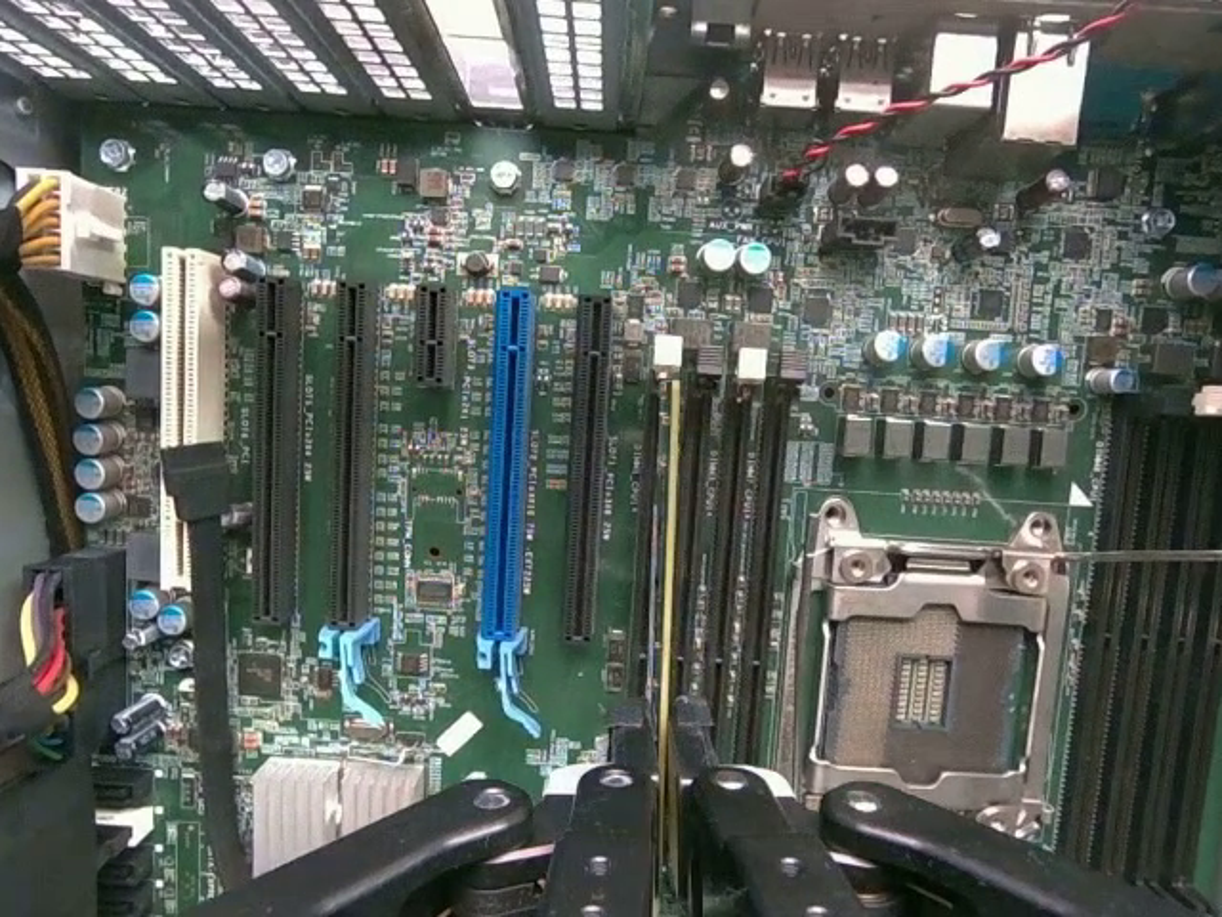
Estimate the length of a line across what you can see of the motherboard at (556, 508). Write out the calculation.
Actual size ≈ 26.9 cm
Endpoints: (94, 512), (1101, 505)
Size in pixels = √((1101 - 94)² + (512 - 505)²) = 1007 px
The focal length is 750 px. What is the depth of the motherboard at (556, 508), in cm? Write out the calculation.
Distance from the camera = focal length · actual size / size in pixels = 750 · 26.9 / 1007 = 20.0 cm
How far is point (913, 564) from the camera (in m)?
0.20
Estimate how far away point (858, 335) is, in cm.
19.9
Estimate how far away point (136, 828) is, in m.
0.21
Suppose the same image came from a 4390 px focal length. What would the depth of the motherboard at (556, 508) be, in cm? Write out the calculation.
Distance from the camera = focal length · actual size / size in pixels = 4390 · 26.9 / 1007 = 117.3 cm
